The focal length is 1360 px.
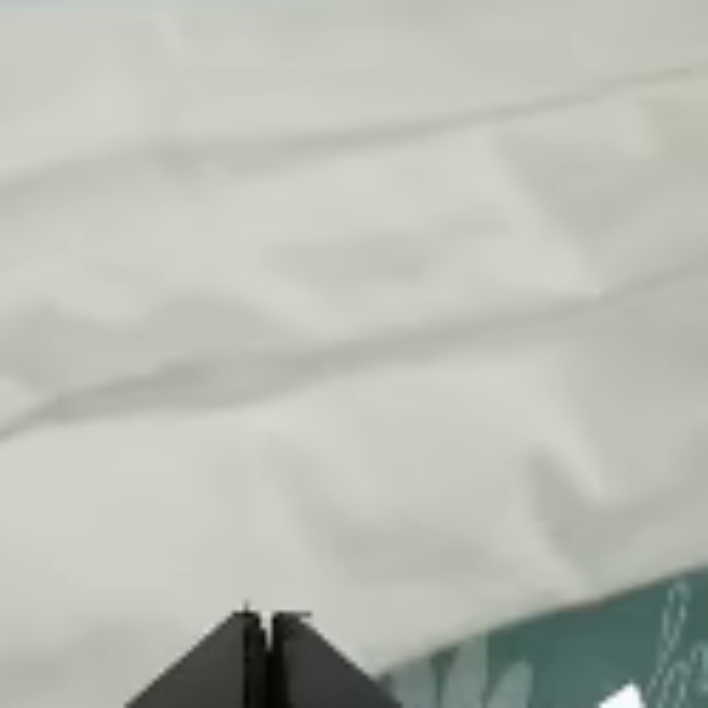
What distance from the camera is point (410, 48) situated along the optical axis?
0.383 meters

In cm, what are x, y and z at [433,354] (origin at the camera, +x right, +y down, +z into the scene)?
(2.2, 0.0, 37.5)

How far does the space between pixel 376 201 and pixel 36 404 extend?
115 millimetres

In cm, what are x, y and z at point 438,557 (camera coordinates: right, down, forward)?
(2.3, 5.5, 36.7)

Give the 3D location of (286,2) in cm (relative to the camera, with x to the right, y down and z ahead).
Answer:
(-1.8, -9.1, 36.0)

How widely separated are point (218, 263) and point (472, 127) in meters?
0.097

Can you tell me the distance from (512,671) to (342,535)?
0.228ft

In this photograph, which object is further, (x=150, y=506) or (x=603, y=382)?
(x=603, y=382)

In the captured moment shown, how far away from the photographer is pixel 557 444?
1.311 feet

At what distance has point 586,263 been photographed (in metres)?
0.414

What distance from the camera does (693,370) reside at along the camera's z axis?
1.434ft

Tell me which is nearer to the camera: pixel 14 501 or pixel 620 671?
pixel 14 501

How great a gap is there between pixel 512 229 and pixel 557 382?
0.152ft

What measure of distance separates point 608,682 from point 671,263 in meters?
0.133

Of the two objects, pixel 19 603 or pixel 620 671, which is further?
pixel 620 671

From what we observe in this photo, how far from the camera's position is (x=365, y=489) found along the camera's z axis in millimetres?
355

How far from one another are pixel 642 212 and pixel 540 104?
0.050 m

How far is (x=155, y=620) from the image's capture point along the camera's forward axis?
31.3 centimetres

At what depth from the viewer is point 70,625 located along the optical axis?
0.983ft

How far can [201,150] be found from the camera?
0.338 meters

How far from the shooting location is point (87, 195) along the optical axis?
12.47 inches
